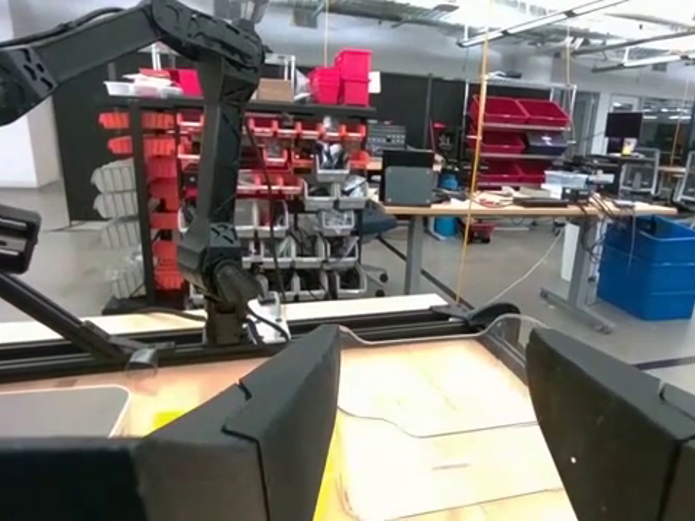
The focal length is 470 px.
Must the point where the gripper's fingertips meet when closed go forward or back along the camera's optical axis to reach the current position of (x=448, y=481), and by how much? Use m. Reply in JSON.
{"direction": "forward", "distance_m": 0.312}

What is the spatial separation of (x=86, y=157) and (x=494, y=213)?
336.9 centimetres

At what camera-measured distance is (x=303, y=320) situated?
72.2cm

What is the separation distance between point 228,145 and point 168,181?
78.55 inches

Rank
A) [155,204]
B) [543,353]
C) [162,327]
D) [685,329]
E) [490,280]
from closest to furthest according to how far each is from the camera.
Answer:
1. [543,353]
2. [162,327]
3. [155,204]
4. [685,329]
5. [490,280]

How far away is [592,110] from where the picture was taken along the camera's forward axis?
5042 millimetres

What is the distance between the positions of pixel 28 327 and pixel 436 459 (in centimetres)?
59.5

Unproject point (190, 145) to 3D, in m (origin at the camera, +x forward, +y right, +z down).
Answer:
(2.282, -0.741, -0.546)

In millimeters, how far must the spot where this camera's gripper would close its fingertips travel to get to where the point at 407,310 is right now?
673

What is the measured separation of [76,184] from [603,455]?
15.188 ft

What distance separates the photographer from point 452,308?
0.77 meters

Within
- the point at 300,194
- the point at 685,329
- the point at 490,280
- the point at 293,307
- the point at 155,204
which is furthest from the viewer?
the point at 490,280

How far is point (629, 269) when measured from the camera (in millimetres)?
2937

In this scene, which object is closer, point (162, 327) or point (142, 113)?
point (162, 327)

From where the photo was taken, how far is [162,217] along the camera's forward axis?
2.49 m

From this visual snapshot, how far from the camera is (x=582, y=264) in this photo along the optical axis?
3007mm

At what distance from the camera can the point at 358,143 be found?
2254 mm

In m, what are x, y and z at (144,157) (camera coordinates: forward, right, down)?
(2.382, -0.996, -0.510)

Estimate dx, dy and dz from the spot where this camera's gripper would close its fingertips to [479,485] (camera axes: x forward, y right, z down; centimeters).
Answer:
(30.7, 10.1, 18.7)

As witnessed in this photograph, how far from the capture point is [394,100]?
14.615 feet

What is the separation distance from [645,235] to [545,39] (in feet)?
10.51

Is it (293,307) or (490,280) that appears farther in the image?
(490,280)

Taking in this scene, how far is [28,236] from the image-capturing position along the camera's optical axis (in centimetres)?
39.0

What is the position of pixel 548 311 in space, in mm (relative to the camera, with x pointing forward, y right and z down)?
(3011, 1339, 343)

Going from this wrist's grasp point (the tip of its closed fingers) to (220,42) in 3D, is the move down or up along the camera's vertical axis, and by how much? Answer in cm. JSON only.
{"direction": "up", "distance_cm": 26.9}

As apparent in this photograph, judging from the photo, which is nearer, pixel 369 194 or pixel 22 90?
pixel 22 90
